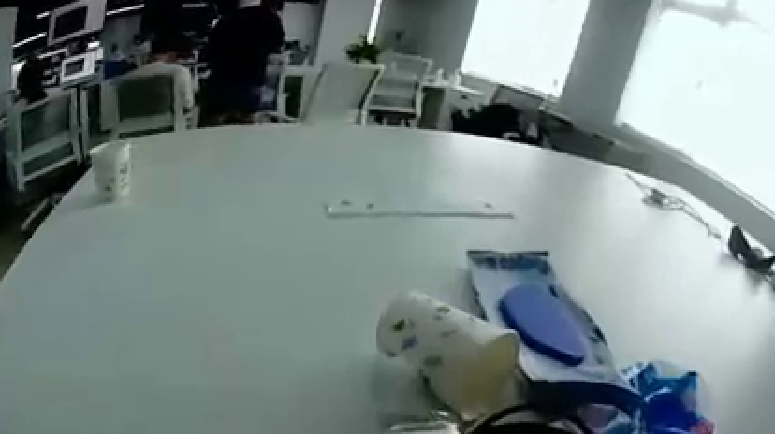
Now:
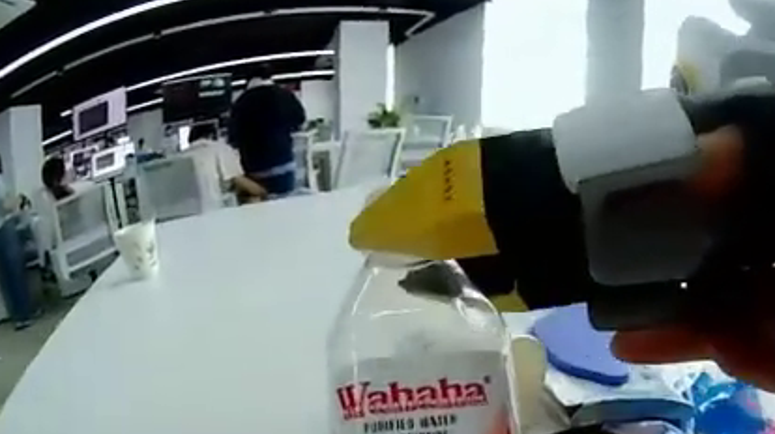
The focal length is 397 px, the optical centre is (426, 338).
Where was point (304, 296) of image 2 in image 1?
[283, 236]
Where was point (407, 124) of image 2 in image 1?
[386, 60]
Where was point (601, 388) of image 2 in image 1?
[560, 365]
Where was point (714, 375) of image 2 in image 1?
[660, 368]
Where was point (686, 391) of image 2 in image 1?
[632, 379]
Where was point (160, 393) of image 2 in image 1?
[140, 330]
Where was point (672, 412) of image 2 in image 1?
[621, 399]
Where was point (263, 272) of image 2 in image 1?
[239, 204]
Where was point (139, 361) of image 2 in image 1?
[115, 293]
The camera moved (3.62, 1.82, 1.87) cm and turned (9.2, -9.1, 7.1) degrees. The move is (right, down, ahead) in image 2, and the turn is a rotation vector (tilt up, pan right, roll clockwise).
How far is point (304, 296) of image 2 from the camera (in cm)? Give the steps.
Same point in image 1: (283, 236)
Lens distortion: too large to triangulate
Depth ≈ 43.2 cm
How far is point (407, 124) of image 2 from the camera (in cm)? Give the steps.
Same point in image 1: (386, 60)
Lens distortion: too large to triangulate
Depth ≈ 295.5 cm
